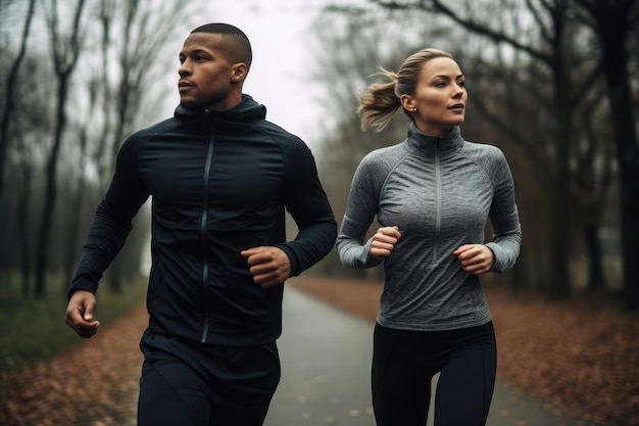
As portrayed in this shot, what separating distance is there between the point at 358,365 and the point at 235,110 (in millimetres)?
8183

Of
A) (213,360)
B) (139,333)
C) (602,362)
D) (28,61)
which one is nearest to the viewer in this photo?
(213,360)

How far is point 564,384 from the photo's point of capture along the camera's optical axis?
8.85 metres

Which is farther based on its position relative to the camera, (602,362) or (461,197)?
(602,362)

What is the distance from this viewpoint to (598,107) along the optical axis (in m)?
24.2

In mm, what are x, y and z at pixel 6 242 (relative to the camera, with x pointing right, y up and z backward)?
(-19141, -1811, -43750)

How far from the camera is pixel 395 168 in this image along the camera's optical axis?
3.62 m

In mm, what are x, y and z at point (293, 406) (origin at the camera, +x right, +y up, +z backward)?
(-285, -2111, -7824)

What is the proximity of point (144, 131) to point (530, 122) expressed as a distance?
75.0 feet

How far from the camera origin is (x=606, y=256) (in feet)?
192

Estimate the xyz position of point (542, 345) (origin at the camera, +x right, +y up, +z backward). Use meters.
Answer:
(3.81, -2.27, -12.21)

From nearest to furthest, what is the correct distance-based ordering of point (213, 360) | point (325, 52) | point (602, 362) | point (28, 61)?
1. point (213, 360)
2. point (602, 362)
3. point (28, 61)
4. point (325, 52)

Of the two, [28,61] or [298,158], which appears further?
[28,61]

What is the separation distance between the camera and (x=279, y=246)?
3.00 meters

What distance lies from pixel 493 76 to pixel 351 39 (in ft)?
31.2

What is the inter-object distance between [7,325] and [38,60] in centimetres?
1340

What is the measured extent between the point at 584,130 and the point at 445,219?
23062 millimetres

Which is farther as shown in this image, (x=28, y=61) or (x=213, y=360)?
(x=28, y=61)

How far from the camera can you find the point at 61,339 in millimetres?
12492

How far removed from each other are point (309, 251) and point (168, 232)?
0.62m

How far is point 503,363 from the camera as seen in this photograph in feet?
35.8

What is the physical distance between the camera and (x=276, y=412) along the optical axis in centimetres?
751

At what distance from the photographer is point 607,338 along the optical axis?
12242 mm
